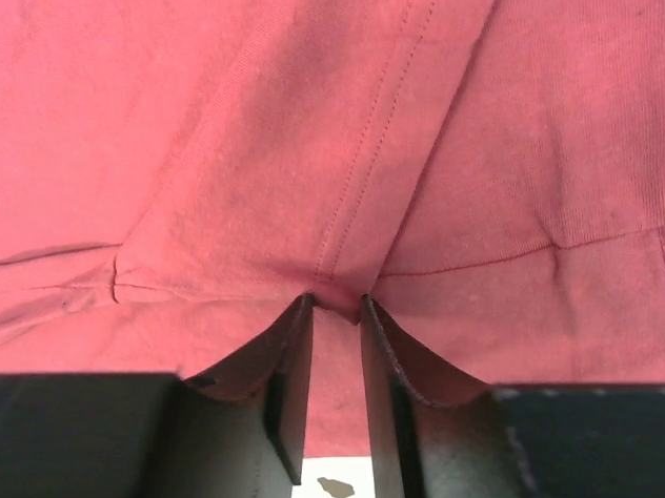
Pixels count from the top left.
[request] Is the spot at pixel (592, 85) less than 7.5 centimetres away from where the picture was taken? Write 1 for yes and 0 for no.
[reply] 0
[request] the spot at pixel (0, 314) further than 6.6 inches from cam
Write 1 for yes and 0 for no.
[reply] 1
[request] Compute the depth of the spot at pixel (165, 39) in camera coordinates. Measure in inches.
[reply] About 5.6 inches
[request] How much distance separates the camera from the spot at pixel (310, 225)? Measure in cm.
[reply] About 14.7 centimetres
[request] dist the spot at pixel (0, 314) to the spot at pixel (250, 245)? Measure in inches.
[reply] About 6.3 inches
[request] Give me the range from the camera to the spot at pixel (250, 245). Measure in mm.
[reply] About 154 millimetres
